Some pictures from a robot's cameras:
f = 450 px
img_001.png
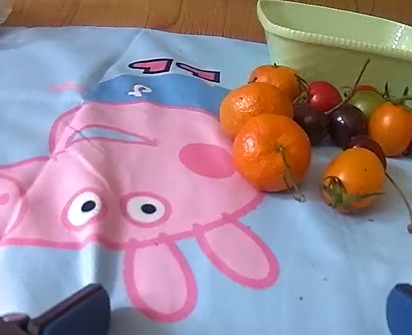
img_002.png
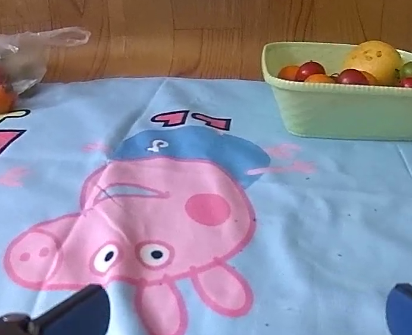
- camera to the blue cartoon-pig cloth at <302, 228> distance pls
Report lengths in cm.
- The camera is 26.9 cm from the blue cartoon-pig cloth at <302, 228>.
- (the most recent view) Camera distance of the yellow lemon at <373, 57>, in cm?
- Somewhere near 42.2 cm.
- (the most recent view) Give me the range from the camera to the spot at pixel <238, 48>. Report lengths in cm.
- It's 55.5 cm away.
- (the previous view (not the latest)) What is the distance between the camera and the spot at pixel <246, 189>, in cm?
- Maybe 22.2 cm.
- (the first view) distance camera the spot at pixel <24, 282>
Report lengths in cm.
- The camera is 15.8 cm from the spot at pixel <24, 282>.
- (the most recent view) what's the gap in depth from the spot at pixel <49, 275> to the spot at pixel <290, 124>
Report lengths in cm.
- Estimated 13.4 cm.
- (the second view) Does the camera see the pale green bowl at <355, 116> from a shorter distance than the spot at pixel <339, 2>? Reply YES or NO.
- YES
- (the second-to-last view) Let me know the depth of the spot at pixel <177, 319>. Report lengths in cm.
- The depth is 15.2 cm.
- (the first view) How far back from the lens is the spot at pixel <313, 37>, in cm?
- Maybe 29.6 cm.
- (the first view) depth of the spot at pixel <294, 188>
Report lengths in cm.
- That's 21.8 cm.
